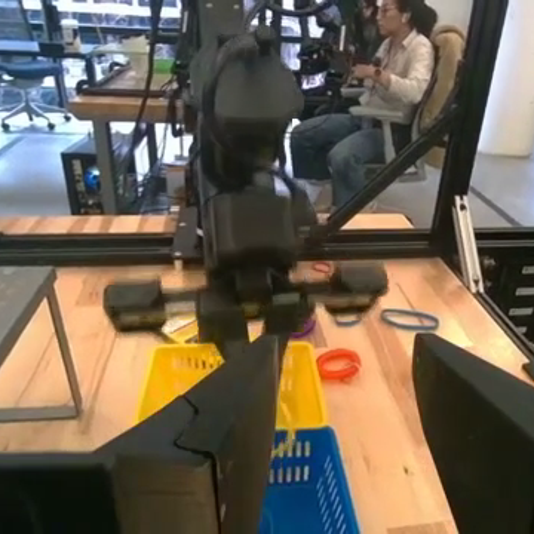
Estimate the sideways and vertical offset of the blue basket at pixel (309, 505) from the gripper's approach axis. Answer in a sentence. It's 9 mm left and 247 mm down in the gripper's frame.
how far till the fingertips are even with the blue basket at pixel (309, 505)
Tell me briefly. It's 195 mm.
